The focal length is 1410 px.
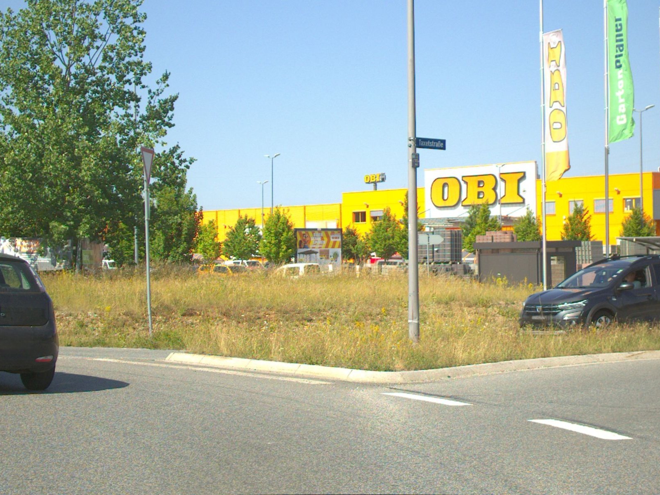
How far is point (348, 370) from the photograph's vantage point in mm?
17035

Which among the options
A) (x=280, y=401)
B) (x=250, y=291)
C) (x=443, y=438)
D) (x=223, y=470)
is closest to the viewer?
(x=223, y=470)

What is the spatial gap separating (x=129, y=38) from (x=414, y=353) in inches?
1005

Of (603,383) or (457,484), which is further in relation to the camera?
(603,383)

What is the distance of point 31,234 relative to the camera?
4259 centimetres

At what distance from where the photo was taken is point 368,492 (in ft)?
27.9

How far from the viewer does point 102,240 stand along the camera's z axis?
42067 mm

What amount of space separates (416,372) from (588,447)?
6.49 meters

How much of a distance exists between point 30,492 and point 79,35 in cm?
3601

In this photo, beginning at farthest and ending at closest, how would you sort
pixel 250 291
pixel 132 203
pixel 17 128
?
pixel 132 203 > pixel 17 128 > pixel 250 291

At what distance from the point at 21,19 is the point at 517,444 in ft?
111

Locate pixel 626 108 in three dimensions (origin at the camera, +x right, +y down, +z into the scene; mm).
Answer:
(9131, -4254, 43385)

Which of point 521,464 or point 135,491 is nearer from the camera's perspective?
point 135,491

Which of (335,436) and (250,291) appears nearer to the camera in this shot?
(335,436)

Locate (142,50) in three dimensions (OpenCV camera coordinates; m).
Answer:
(-5.54, -5.77, 41.73)

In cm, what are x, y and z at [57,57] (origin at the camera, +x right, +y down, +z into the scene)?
(-794, -552, 4133)

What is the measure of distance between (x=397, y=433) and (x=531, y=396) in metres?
4.04

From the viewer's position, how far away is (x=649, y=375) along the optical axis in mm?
18370

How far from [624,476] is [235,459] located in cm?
265

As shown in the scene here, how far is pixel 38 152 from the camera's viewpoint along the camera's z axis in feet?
133

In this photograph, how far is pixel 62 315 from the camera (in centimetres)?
1402

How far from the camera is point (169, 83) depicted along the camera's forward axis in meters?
43.9

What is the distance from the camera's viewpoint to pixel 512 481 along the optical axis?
8.89 meters
